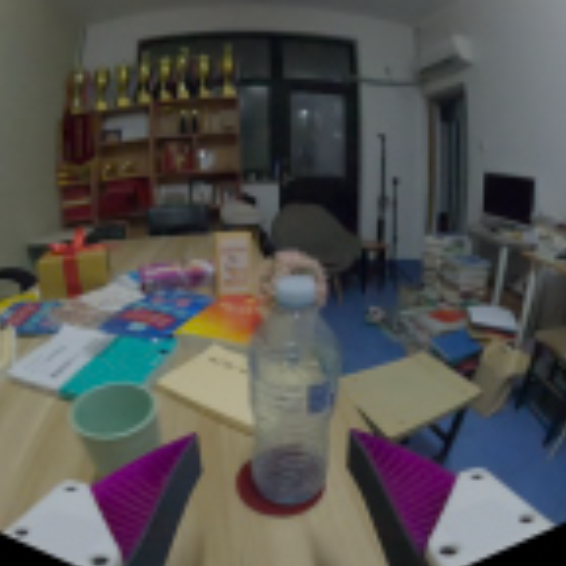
Quick one: depth of the green cup at (115, 422)? (Unit: metres) Digits only.

0.30

What is the direct line distance between the green cup at (115, 422) and the point at (96, 92)? (Unit: metres) Digits only.

3.68

How much further from the lens than the point at (202, 434) is the point at (532, 131)? (Unit: metres) Digits only.

1.40

